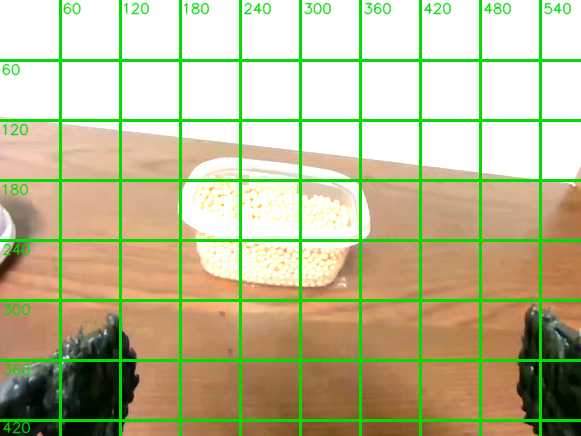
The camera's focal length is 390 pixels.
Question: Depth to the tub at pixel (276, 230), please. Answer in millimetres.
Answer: 301 mm

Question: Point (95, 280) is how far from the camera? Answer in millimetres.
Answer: 337 mm

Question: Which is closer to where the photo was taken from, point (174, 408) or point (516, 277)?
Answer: point (174, 408)

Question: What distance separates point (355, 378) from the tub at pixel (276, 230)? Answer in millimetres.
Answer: 124 mm

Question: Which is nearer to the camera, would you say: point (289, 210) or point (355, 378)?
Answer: point (355, 378)

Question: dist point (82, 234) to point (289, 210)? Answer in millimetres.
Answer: 197 mm

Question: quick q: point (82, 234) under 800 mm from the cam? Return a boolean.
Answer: true

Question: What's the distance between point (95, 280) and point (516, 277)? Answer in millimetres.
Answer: 417 mm

